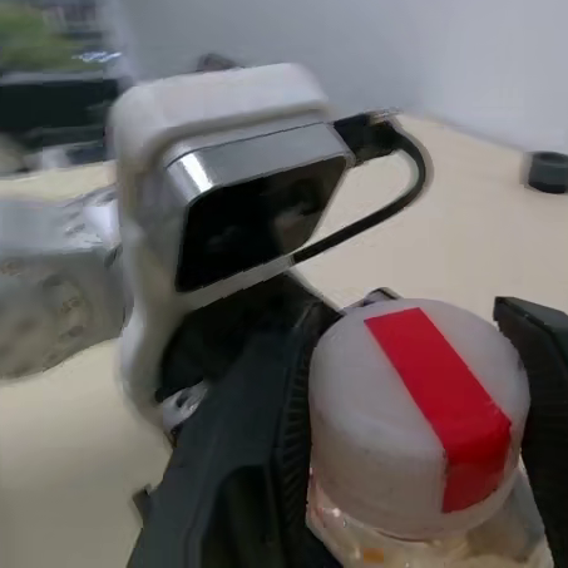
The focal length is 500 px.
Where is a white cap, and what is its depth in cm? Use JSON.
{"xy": [420, 399], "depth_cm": 7.6}
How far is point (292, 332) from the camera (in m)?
0.080
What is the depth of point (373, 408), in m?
0.076
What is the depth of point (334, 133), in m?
0.119
